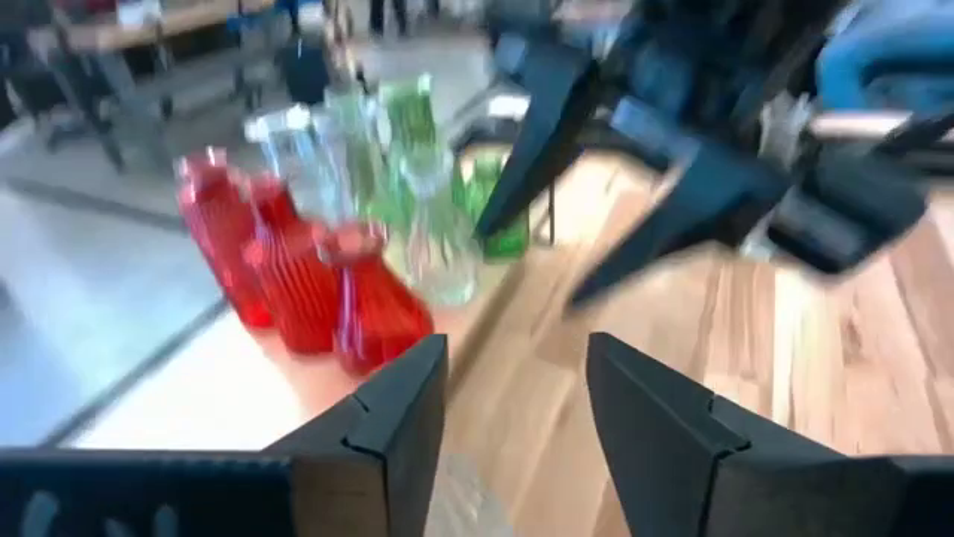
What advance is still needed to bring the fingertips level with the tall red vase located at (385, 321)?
~6.7 in
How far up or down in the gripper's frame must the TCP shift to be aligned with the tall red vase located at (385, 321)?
2.9 in down
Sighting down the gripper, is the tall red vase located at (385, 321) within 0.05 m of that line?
no
